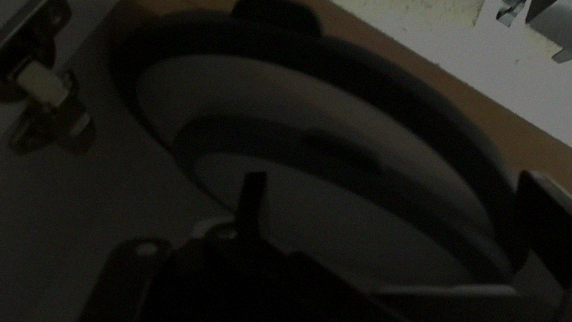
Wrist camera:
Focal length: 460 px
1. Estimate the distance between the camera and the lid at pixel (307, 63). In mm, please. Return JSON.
{"value_mm": 206}
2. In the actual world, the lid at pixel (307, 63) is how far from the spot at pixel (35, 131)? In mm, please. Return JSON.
{"value_mm": 151}
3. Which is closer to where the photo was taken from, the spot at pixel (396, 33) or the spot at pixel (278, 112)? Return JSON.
{"value": "spot at pixel (278, 112)"}
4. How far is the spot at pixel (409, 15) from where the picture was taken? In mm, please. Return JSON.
{"value_mm": 638}
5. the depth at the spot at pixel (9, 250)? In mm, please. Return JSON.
{"value_mm": 305}
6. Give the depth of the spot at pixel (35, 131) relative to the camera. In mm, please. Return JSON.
{"value_mm": 249}
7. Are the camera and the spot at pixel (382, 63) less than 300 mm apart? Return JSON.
{"value": true}
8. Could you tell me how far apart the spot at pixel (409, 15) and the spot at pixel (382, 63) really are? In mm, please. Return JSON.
{"value_mm": 488}
